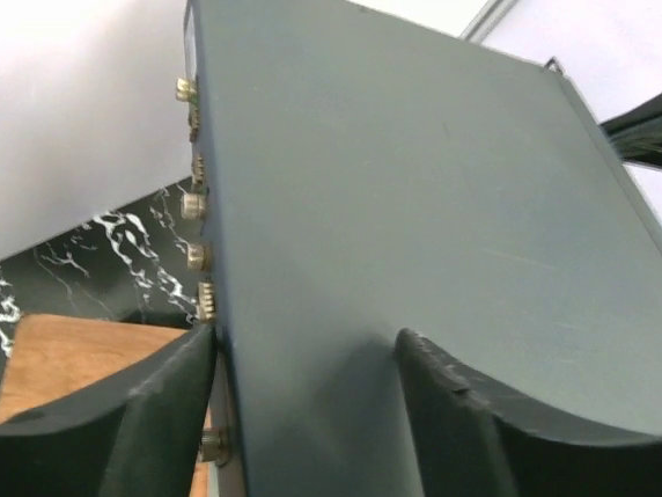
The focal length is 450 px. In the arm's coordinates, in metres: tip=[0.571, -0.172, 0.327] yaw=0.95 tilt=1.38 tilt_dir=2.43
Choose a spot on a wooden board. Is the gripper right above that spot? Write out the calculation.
Wooden board: pixel (63, 353)
Where the gripper would land: (307, 340)
Offset right in the image ≈ -0.099 m
Offset up in the image ≈ 0.066 m (measured parallel to the ground, though from here the point appears below the landing spot)
Image right, in the arm's axes = (cos(yaw), sin(yaw)) = (cos(0.95), sin(0.95)) = (0.582, 0.813)
Image up, in the arm's axes = (-sin(yaw), cos(yaw)) = (-0.813, 0.582)
Move = offset right × image right + offset up × image up = -0.099 × (0.582, 0.813) + 0.066 × (-0.813, 0.582) = (-0.111, -0.042) m
Target = tip + move = (0.571, -0.172) + (-0.111, -0.042) = (0.460, -0.214) m
Length of the move = √((-0.111)² + (-0.042)²) = 0.119 m
Lined up (within 0.02 m)? 0.119 ≥ 0.02, so no
